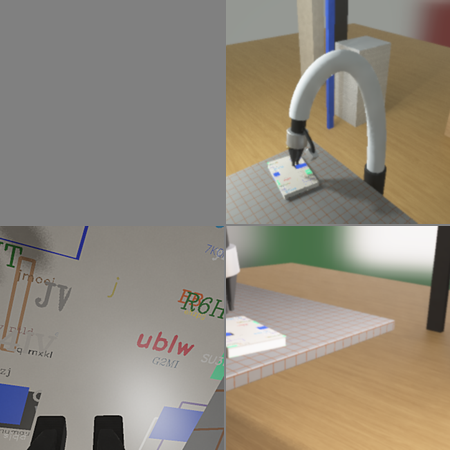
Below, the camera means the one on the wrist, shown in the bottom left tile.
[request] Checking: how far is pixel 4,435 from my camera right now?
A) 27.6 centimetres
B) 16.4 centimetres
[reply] B)
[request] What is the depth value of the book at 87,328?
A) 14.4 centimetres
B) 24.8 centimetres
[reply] A)
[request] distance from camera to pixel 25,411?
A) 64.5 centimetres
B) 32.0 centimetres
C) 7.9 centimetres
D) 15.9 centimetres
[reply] D)
